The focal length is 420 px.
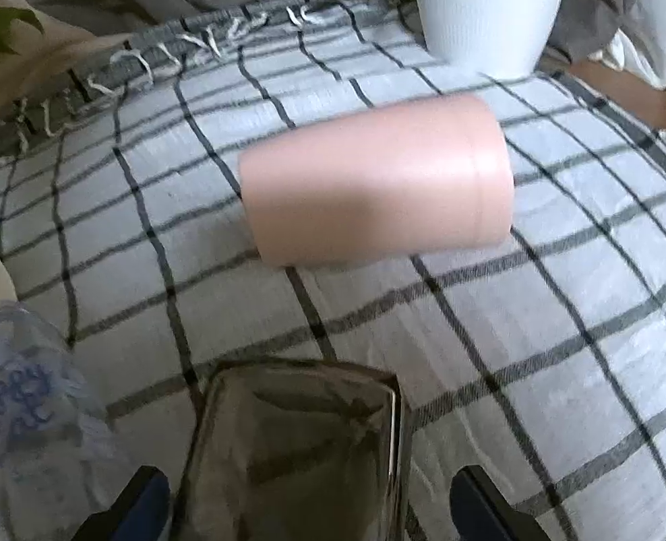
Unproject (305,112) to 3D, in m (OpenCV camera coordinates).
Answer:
(-0.018, -0.118, 0.293)

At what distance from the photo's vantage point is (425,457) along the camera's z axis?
143 mm

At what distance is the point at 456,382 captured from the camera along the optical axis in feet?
0.529

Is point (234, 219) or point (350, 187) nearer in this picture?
point (350, 187)

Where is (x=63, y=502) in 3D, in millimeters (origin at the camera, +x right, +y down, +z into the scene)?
(-78, 63, 87)

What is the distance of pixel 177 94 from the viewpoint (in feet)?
1.117

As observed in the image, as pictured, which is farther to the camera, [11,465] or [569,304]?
[569,304]

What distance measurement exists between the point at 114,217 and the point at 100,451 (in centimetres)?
17.5

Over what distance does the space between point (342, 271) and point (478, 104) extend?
0.330 ft

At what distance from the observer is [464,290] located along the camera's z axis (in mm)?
189

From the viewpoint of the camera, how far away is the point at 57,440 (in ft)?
0.330

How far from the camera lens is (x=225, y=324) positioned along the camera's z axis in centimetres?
18.6

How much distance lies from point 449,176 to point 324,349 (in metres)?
0.089

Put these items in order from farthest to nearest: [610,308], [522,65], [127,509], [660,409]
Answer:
[522,65]
[610,308]
[660,409]
[127,509]

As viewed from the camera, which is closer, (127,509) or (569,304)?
(127,509)

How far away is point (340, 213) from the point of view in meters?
0.164

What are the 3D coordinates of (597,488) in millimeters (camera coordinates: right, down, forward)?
(111, 81, 127)

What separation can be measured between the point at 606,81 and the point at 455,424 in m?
0.430

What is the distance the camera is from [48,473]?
0.296ft

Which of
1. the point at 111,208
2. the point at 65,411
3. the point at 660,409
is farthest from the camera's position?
the point at 111,208

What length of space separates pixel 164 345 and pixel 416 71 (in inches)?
11.78

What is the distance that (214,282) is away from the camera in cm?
20.1

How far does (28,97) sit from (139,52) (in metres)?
0.125
